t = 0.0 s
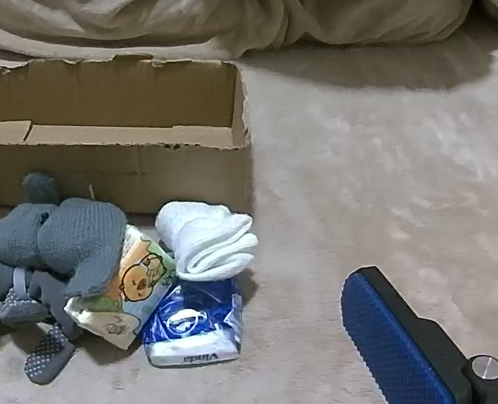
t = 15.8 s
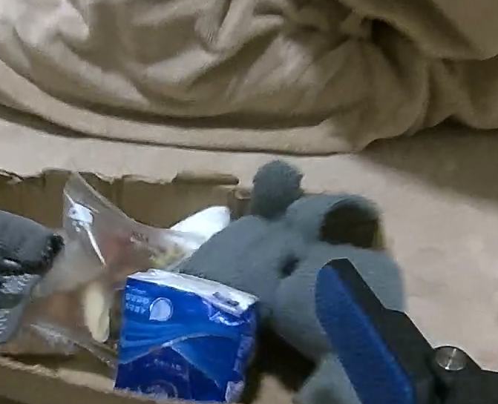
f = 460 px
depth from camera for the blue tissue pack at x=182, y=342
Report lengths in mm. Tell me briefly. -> Maybe 186 mm.
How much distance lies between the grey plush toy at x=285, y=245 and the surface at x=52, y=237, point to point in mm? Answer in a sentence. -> My estimate is 122 mm.
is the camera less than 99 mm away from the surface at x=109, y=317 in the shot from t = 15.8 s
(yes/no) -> No
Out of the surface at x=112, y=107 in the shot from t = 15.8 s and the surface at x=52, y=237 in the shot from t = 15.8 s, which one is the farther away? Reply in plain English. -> Probably the surface at x=112, y=107 in the shot from t = 15.8 s.
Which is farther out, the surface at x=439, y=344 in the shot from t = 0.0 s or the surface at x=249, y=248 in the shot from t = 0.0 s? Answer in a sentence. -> The surface at x=249, y=248 in the shot from t = 0.0 s sits farther back.
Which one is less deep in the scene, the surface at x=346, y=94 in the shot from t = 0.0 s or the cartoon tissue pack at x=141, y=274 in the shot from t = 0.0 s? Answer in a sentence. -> The cartoon tissue pack at x=141, y=274 in the shot from t = 0.0 s is nearer the lens.
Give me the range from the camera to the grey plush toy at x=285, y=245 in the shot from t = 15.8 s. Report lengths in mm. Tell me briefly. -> Somewhere near 202 mm.
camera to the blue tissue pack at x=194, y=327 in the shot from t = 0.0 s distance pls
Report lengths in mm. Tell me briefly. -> 267 mm from the camera.
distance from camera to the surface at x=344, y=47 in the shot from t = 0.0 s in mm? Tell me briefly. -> Close to 559 mm.
